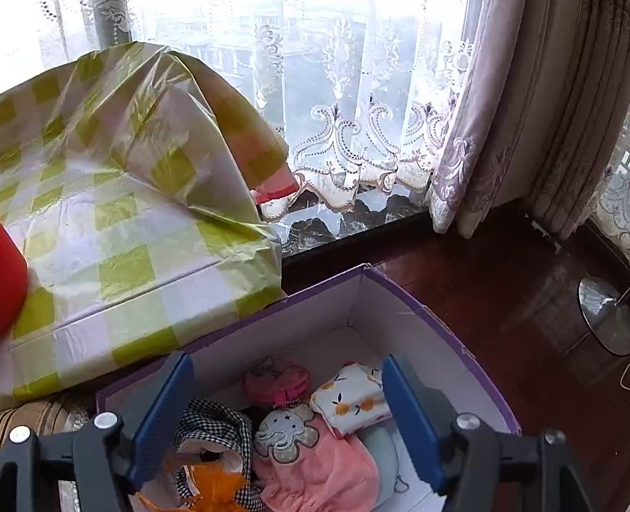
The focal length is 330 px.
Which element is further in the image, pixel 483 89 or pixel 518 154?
pixel 518 154

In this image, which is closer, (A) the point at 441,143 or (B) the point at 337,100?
(B) the point at 337,100

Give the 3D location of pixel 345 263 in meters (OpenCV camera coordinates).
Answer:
(0.112, 0.026, 1.172)

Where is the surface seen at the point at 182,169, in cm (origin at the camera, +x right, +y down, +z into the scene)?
(-14.3, -9.6, 32.6)

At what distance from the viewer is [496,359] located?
3.089 feet

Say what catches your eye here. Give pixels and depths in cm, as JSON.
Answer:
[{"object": "purple-edged box", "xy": [395, 292], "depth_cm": 32.1}, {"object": "pink garment", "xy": [321, 479], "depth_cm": 24.1}, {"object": "black-and-white checked cloth", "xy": [213, 424], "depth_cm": 25.3}]

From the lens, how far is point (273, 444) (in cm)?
25.9

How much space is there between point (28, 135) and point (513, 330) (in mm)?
1523

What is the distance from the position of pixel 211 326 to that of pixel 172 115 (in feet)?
0.797

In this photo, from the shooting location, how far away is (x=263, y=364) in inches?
13.51

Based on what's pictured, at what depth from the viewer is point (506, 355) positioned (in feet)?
3.121

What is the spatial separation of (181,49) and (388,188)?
847 millimetres

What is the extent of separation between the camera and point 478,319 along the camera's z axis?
1047mm

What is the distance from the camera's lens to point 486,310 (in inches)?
42.36

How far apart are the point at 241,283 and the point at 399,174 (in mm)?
1016

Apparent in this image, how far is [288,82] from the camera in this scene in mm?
744

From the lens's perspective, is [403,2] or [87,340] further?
[403,2]

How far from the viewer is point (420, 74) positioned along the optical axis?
0.885 meters
